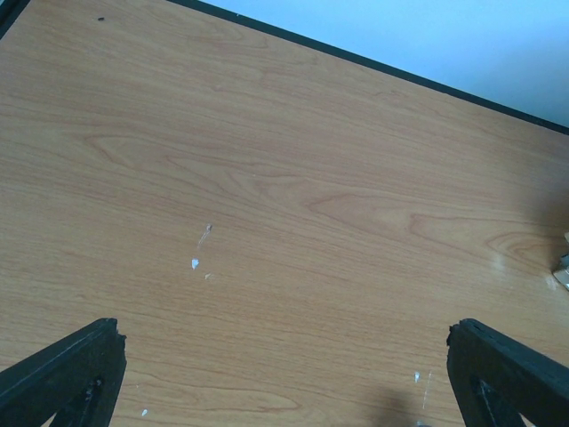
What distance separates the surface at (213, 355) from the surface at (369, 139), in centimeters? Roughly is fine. 27 cm
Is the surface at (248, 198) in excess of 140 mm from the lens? yes
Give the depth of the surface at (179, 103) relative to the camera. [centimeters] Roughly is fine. 34 cm
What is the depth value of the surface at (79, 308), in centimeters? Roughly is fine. 25 cm
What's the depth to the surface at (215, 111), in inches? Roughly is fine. 14 in
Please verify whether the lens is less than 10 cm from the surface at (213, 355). no
